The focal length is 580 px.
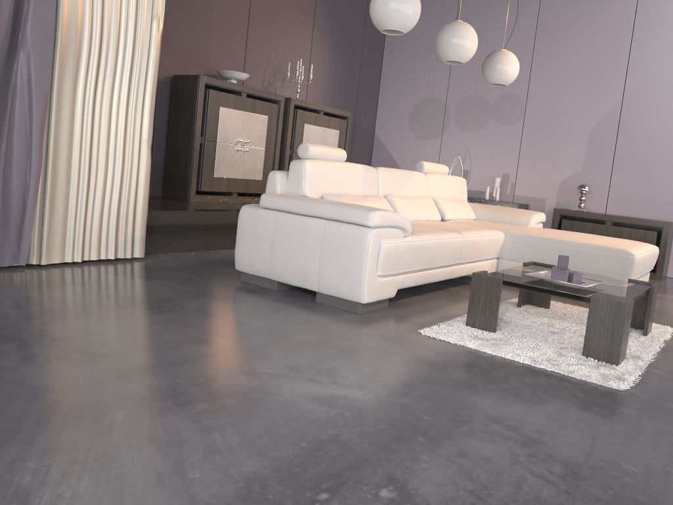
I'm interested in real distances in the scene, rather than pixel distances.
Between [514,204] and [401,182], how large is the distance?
2446 millimetres

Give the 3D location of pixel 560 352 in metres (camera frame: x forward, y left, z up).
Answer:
(2.61, -1.01, -0.58)

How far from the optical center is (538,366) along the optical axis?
2.37 meters

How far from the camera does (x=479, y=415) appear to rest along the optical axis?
1.82 metres

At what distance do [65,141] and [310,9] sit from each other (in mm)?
3936

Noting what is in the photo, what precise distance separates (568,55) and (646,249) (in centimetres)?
300

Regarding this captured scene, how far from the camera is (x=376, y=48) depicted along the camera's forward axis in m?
7.58

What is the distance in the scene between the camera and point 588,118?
6.23m

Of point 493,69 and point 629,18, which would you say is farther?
point 629,18

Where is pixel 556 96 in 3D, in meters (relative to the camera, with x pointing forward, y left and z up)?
(6.42, -2.43, 1.40)

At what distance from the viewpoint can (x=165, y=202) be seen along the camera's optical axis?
15.5 feet

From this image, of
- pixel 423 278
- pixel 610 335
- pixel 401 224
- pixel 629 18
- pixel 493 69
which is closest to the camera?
pixel 610 335

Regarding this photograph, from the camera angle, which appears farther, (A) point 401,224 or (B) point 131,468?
(A) point 401,224

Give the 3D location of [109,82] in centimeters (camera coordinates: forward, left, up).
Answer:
(341, 133, 83)

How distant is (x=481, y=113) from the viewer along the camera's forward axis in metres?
6.93

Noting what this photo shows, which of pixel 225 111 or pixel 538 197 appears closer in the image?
pixel 225 111

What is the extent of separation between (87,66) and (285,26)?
3.25 m

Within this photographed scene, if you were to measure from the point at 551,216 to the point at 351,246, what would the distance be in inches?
167

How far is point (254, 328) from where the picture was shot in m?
2.49

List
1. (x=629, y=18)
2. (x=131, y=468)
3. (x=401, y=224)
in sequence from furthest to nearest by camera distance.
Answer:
(x=629, y=18) > (x=401, y=224) > (x=131, y=468)

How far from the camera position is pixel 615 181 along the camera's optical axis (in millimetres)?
6077

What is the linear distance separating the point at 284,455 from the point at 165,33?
440 centimetres

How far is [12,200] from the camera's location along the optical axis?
2953 mm
